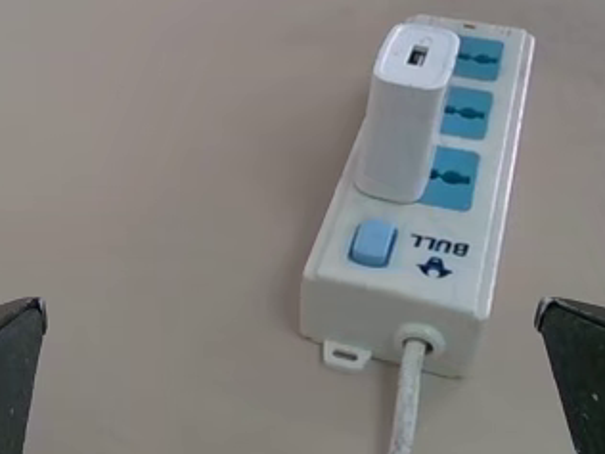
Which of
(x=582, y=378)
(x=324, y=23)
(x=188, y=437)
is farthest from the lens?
(x=324, y=23)

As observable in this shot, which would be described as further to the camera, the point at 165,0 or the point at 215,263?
the point at 165,0

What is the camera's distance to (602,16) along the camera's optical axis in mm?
403

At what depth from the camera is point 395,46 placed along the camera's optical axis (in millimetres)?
235

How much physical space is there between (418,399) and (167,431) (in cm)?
7.7

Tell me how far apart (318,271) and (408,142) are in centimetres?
4.8

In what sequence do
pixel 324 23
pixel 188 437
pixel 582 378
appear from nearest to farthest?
pixel 582 378, pixel 188 437, pixel 324 23

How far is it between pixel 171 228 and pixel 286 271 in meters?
0.047

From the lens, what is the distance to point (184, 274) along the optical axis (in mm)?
267

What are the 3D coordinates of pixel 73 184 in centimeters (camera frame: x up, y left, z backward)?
(1.7, 9.1, -29.6)

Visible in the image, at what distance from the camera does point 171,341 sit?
0.806 ft

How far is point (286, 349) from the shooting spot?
0.247m

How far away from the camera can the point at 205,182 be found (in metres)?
0.301

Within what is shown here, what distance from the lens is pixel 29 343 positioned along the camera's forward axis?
0.092 meters

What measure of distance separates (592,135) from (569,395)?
257 mm

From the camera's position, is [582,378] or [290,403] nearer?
[582,378]

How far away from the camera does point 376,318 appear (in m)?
0.229

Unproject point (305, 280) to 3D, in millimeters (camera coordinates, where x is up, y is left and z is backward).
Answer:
(-16, -1, -227)

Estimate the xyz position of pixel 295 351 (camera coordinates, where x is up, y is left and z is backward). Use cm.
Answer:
(-4.1, 0.2, -24.7)

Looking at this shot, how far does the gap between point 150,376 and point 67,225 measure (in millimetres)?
77

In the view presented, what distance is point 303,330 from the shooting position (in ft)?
0.793

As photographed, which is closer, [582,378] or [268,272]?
[582,378]

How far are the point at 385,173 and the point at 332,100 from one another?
0.106 metres
